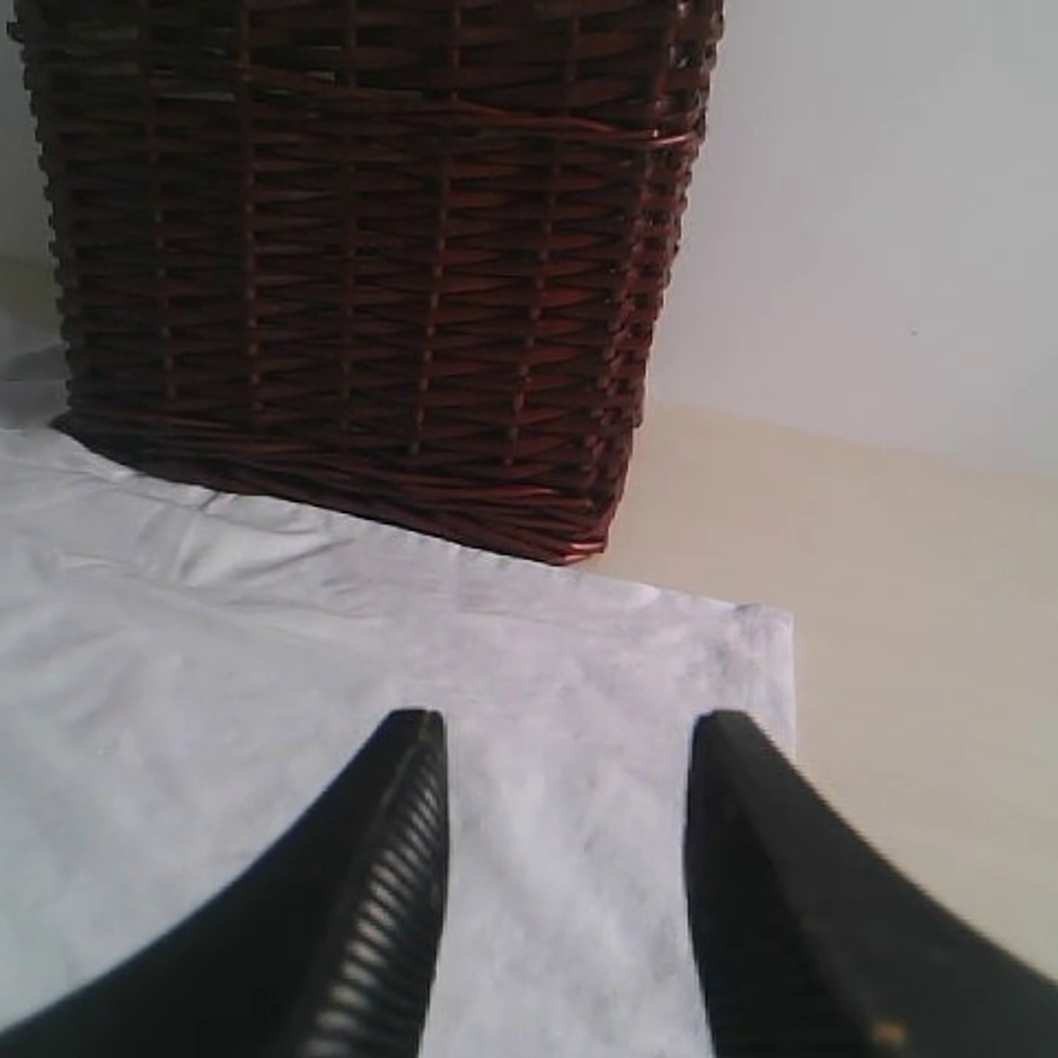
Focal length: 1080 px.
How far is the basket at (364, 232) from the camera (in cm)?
49.9
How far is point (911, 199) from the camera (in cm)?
61.7
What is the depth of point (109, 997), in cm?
6.6
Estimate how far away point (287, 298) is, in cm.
49.0
